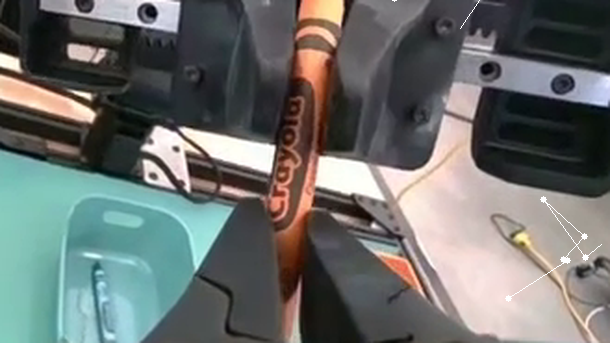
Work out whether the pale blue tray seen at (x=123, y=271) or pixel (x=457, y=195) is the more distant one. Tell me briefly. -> Farther: pixel (x=457, y=195)
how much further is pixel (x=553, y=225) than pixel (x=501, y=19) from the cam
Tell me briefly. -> Something like 310.6 centimetres.
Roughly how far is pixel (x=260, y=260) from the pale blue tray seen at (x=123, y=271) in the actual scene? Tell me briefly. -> They're about 45.2 centimetres apart.
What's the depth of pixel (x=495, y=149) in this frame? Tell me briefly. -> Looks like 20.5 centimetres.
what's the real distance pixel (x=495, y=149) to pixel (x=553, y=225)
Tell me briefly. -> roughly 333.5 centimetres
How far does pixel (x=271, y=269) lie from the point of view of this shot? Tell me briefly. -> Roughly 8.1 centimetres from the viewpoint.
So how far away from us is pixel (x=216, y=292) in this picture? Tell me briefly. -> About 7.3 centimetres.
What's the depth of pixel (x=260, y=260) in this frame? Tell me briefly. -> The depth is 8.3 centimetres.
